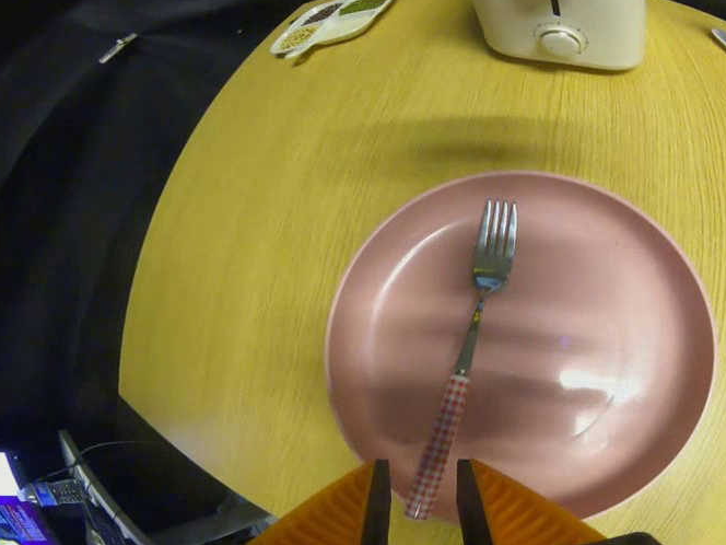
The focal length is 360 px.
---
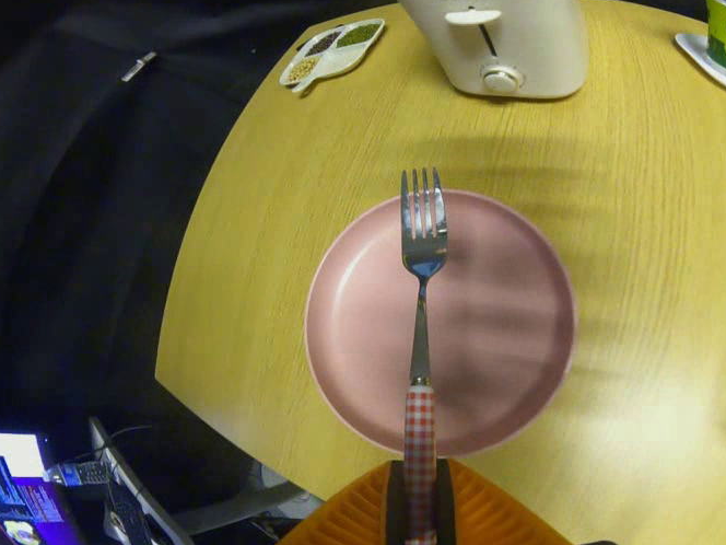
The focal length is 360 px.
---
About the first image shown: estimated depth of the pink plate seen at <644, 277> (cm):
15.4
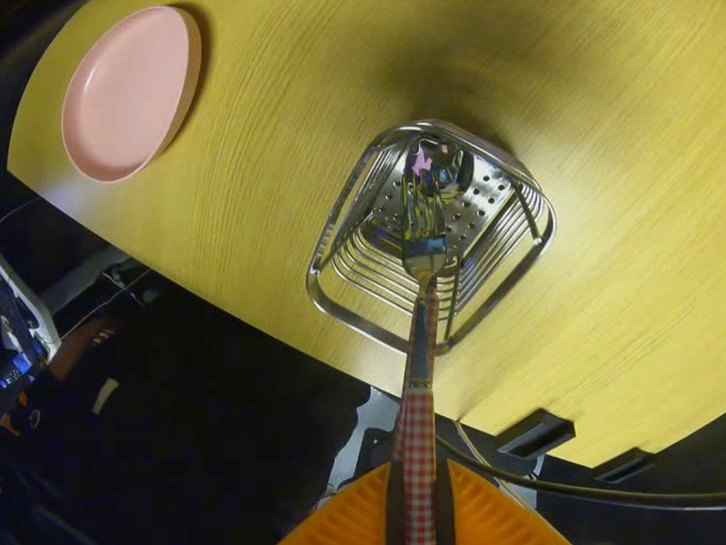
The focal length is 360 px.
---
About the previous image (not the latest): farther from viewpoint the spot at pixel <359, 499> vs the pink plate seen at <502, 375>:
pink plate seen at <502, 375>
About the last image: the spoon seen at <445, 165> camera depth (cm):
19.9
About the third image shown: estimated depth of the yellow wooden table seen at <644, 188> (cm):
16.9
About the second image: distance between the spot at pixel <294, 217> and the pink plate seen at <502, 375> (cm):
29.3
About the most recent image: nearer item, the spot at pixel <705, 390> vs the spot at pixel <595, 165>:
spot at pixel <595, 165>
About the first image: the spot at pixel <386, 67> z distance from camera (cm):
31.3
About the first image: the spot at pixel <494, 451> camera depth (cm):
17.2
